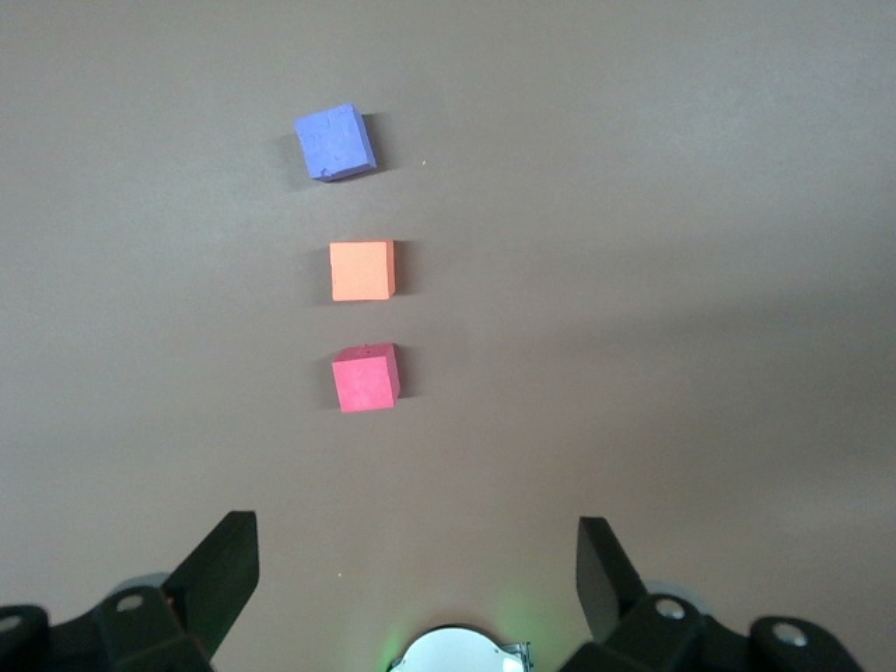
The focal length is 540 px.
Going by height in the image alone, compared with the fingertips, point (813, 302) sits higher.
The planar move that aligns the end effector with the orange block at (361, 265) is 8 centimetres left and 11 centimetres up.
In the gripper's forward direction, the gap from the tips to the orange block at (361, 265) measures 41 centimetres.
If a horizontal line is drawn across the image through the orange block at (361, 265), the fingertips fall below it.
